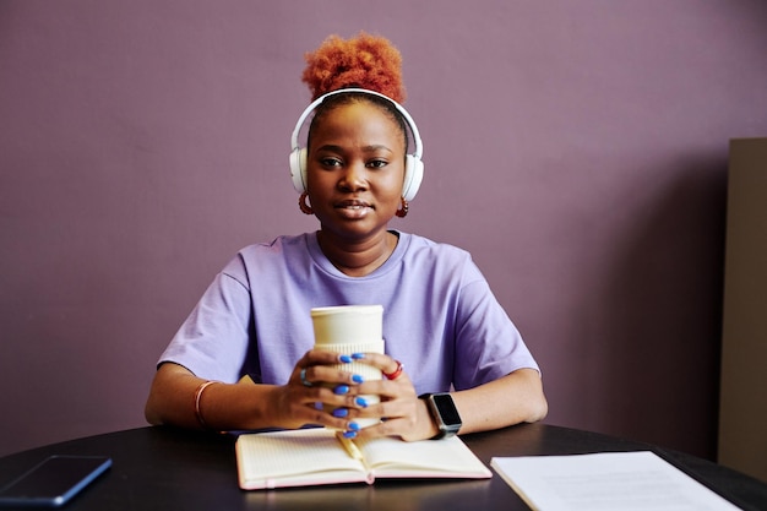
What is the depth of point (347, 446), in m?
0.914
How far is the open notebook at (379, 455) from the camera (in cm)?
85.9
